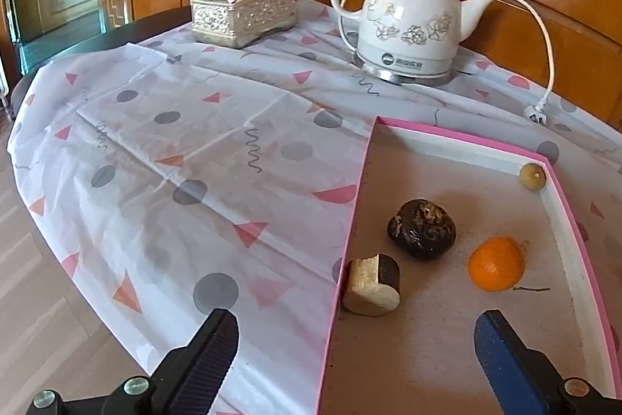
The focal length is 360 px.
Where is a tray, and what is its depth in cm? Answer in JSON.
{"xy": [408, 406], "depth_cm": 17.6}
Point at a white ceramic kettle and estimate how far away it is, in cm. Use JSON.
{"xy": [414, 19], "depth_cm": 40.7}
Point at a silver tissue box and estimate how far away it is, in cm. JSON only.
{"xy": [234, 12], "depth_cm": 46.1}
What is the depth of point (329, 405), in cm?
17.1
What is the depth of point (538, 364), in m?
0.08
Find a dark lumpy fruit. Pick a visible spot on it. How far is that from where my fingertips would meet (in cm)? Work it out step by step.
Where the fingertips would meet: at (354, 308), depth ≈ 13.1 cm
Dark lumpy fruit: at (420, 228), depth ≈ 24.1 cm
Forward = object depth - fingertip depth = 24.1 - 13.1 = 11.0 cm
Right of the fingertips ≈ 4.5 cm
Down from the fingertips ≈ -2.6 cm
Straight-line distance = √(forward² + right² + down²) = √(11.0² + 4.5² + (-2.6)²) = 12.2 cm
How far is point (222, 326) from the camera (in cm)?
9.8
